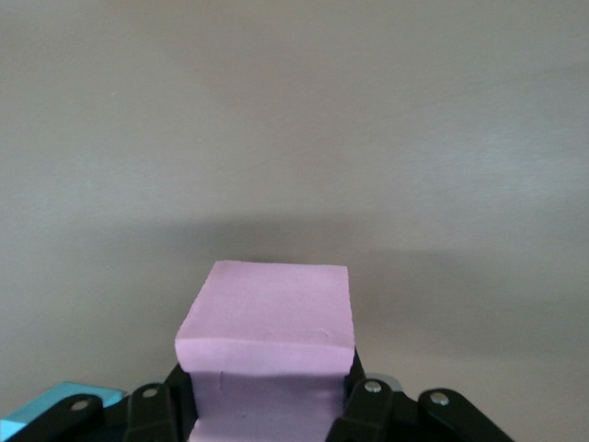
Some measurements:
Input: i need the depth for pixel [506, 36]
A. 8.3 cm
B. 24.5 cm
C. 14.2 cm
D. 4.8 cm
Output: B
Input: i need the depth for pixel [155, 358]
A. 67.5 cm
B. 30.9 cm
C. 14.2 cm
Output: B
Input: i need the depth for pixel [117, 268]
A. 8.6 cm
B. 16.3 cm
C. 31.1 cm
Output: C
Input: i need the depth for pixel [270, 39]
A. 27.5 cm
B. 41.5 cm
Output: A
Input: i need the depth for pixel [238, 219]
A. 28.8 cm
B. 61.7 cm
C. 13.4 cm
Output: A
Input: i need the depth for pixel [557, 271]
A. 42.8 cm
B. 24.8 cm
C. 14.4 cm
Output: B
